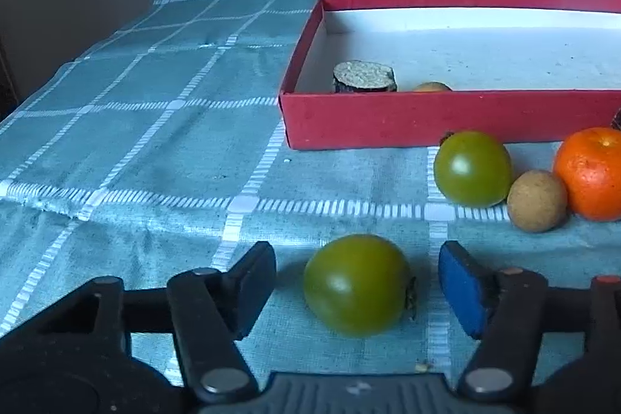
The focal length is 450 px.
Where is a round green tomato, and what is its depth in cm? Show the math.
Position in the image: (359, 278)
Edges: (303, 285), (408, 285)
Size in pixels = 408 − 303 = 105 px
Physical size ≈ 3.3 cm
Depth = focal length × physical size ÷ size in pixels = 450 × 3.3 ÷ 105 = 14.1 cm
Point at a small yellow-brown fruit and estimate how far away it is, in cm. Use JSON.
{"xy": [537, 201], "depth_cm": 16.7}
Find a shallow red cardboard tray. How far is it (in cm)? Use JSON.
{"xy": [322, 120], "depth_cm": 22.6}
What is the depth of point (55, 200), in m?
0.214
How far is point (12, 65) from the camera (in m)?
0.825
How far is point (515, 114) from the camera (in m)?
0.217
